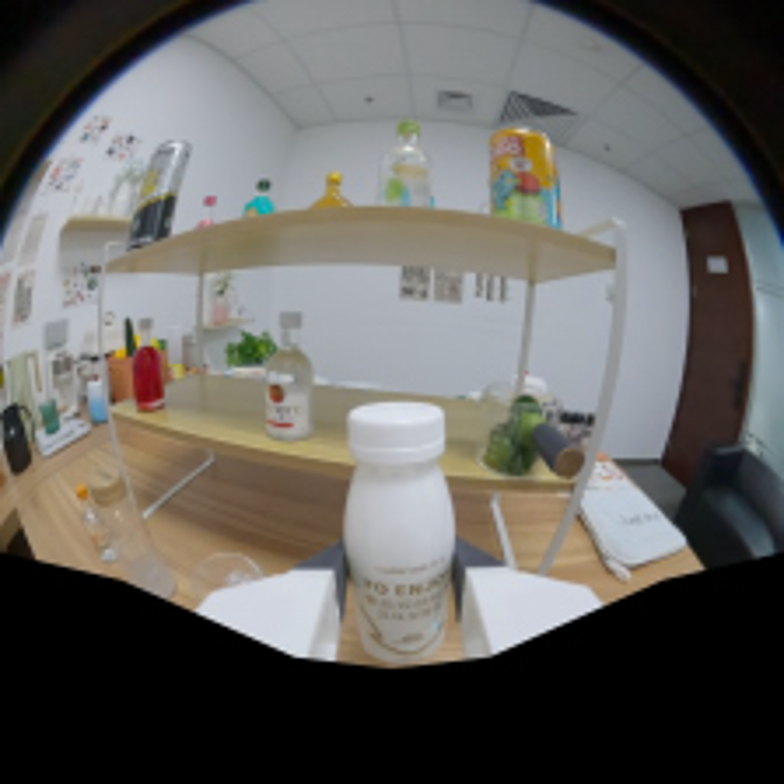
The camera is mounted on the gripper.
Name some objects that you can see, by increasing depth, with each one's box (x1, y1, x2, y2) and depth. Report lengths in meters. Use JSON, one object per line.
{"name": "yellow snack can", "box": [490, 130, 564, 228], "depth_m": 0.150}
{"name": "clear plastic bottle", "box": [378, 119, 434, 206], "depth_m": 0.170}
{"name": "clear plastic bottle", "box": [266, 312, 315, 441], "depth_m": 0.214}
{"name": "red bottle", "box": [133, 318, 164, 413], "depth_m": 0.241}
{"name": "wooden two-tier shelf", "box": [105, 206, 626, 570], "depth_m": 0.270}
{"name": "clear plastic bottle", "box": [312, 172, 354, 210], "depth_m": 0.280}
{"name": "white cloth bag", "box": [581, 462, 686, 581], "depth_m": 0.303}
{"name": "green potted plant", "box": [224, 329, 276, 368], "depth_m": 1.393}

